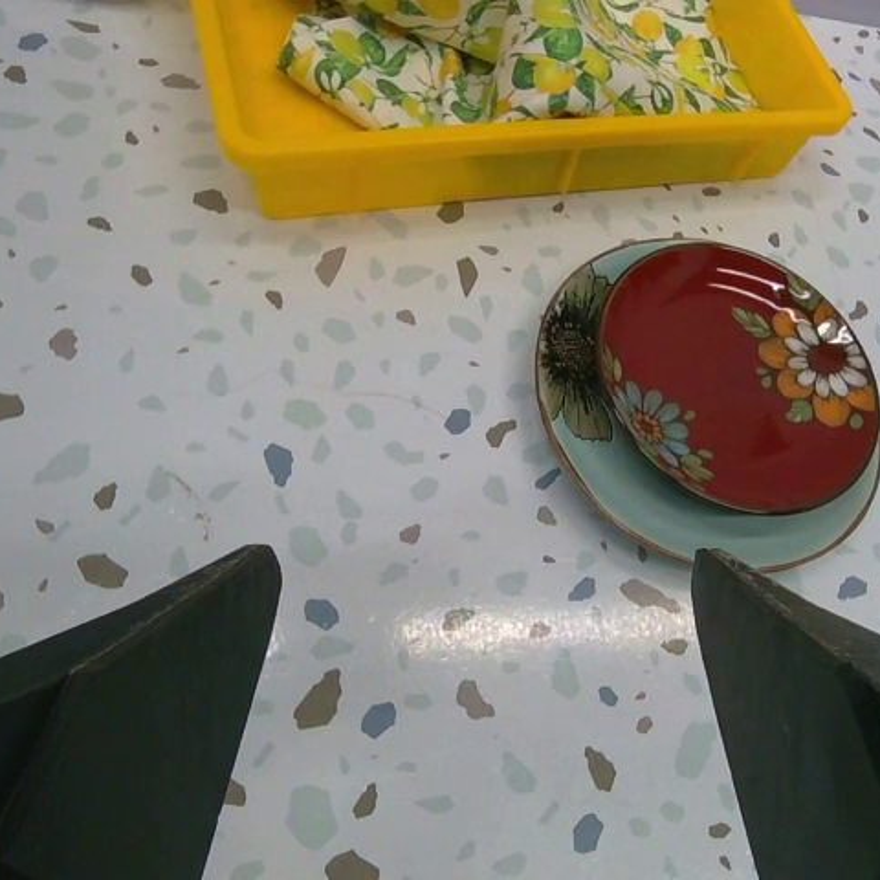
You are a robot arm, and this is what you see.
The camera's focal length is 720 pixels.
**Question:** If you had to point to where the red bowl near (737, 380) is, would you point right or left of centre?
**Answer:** right

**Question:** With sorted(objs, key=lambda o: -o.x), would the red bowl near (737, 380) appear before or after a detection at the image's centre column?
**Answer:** before

